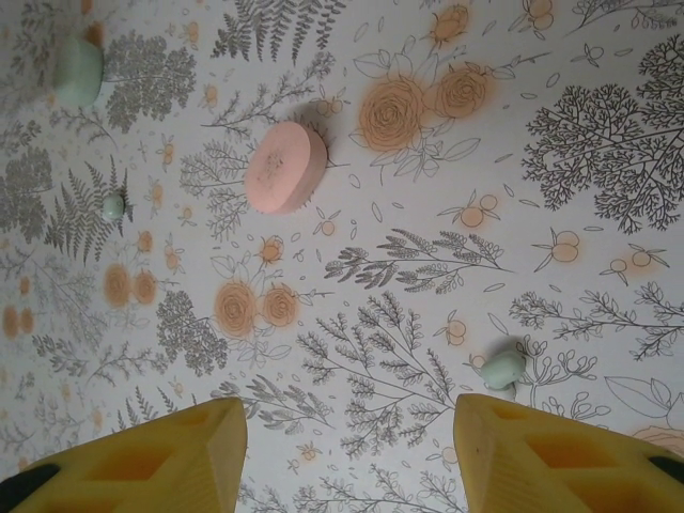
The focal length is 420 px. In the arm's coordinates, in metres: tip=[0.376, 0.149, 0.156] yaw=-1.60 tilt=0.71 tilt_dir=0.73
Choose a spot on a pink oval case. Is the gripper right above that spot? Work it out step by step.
Pink oval case: at (285, 170)
Where the gripper would land: (486, 334)
Gap right in the image ≈ -0.107 m
Gap up in the image ≈ 0.095 m
Image right, in the arm's axes = (cos(yaw), sin(yaw)) = (cos(-1.60), sin(-1.60)) = (-0.029, -1.000)
Image up, in the arm's axes = (-sin(yaw), cos(yaw)) = (1.000, -0.029)
Move = gap right × image right + gap up × image up = -0.107 × (-0.029, -1.000) + 0.095 × (1.000, -0.029) = (0.098, 0.104) m
Target = tip + move = (0.376, 0.149) + (0.098, 0.104) = (0.474, 0.253) m
Length of the move = √(0.098² + 0.104²) = 0.143 m
Lined up (within 0.02 m)? 0.143 ≥ 0.02, so no
